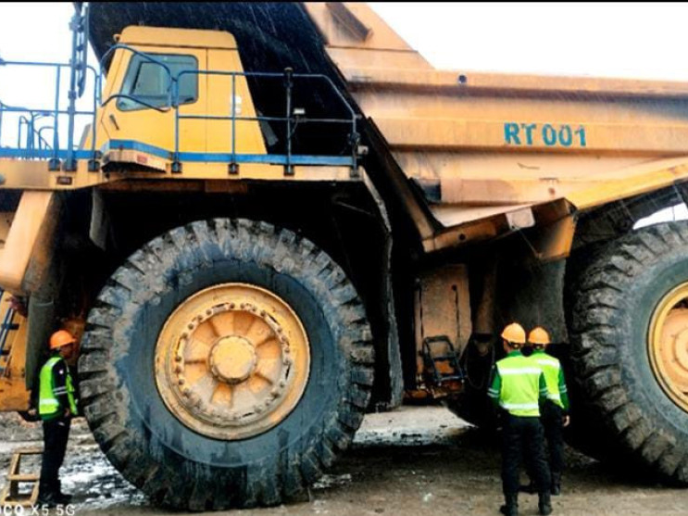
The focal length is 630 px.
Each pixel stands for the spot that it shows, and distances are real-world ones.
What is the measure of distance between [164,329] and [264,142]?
1807 millimetres

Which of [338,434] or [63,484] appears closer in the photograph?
[338,434]

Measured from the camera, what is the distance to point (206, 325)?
4327 millimetres

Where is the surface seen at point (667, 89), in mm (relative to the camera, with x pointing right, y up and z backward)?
(2667, 1391, -5237)

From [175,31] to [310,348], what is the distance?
2.76 m

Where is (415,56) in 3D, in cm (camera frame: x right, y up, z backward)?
(55, 156, -491)

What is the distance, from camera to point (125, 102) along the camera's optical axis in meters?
4.80

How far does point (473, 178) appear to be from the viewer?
16.0ft

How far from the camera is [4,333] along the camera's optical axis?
15.4 feet

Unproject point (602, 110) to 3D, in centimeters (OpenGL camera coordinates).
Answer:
(211, 120, -518)

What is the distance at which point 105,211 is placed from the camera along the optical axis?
178 inches

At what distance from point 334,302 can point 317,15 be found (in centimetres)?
208

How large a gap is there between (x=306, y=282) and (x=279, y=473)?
1.28 meters

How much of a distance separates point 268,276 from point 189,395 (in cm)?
94

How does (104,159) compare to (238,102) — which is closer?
(104,159)

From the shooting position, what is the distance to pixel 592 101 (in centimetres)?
518

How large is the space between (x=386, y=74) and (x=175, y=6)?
181 centimetres

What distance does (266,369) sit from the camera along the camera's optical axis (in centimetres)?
434

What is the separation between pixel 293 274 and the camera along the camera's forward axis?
14.4 ft

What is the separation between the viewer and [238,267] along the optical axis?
4.32 meters

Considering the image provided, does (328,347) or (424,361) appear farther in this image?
(424,361)
